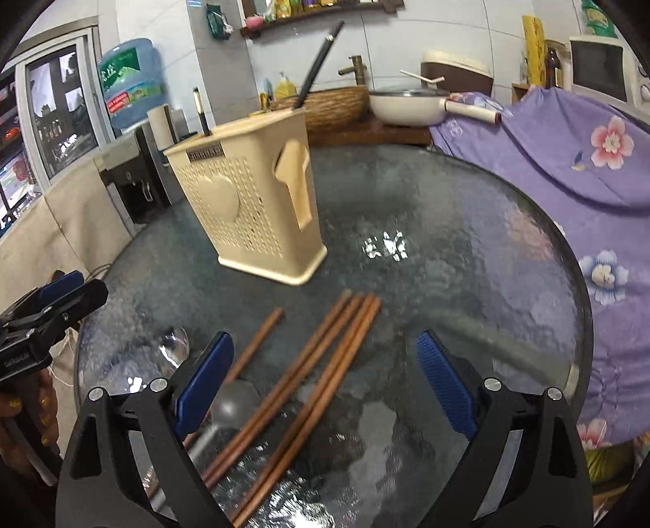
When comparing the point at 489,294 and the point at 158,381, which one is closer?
the point at 158,381

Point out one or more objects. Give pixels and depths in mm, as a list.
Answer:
- chopsticks (332, 370): 173 mm

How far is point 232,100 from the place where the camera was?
90.4cm

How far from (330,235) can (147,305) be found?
10.26 inches

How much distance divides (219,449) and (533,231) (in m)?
0.414

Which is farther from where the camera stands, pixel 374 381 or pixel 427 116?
pixel 427 116

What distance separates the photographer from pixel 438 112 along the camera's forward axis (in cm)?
61.4

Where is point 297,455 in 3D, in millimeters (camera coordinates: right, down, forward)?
(-18, 127, 130)

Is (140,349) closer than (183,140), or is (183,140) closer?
(140,349)

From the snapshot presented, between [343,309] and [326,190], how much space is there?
0.845 ft

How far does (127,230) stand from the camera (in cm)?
93.3

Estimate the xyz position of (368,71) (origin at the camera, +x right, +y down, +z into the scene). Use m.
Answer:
(0.199, -0.884, 0.896)

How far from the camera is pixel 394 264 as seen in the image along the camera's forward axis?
0.252 m

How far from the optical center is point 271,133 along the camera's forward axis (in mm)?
158

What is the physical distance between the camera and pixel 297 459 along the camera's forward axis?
0.128 metres

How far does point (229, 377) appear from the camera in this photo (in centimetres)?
17.9

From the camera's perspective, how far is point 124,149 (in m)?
0.655

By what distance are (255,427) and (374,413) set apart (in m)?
0.083
